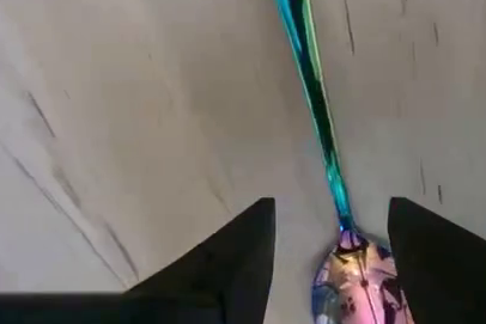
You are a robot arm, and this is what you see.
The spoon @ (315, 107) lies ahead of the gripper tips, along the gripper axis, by 0.9 in.
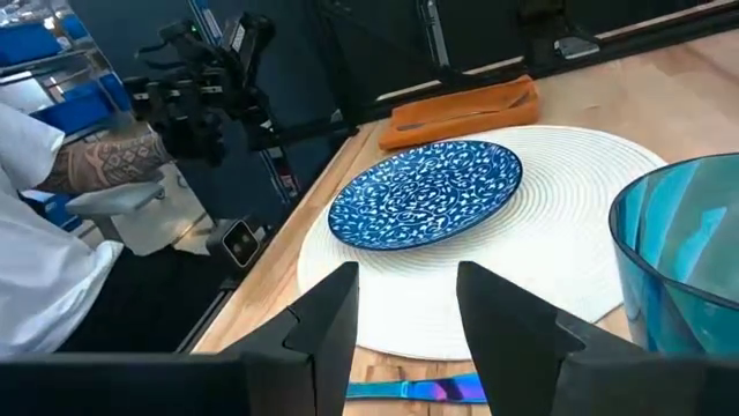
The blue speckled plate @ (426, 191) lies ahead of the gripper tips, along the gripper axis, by 11.8 in.
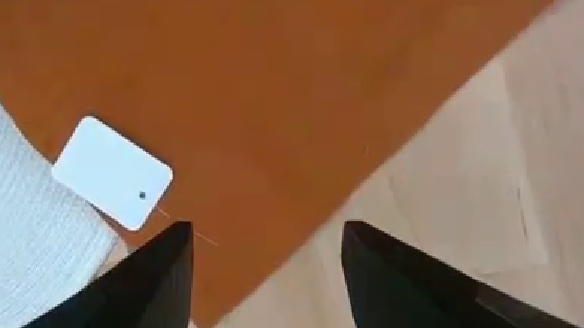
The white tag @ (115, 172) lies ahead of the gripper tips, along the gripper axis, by 4.5 in.
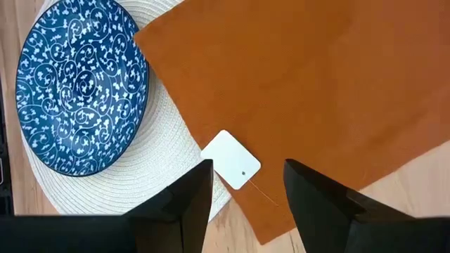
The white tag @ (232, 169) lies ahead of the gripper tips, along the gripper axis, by 3.7 in.
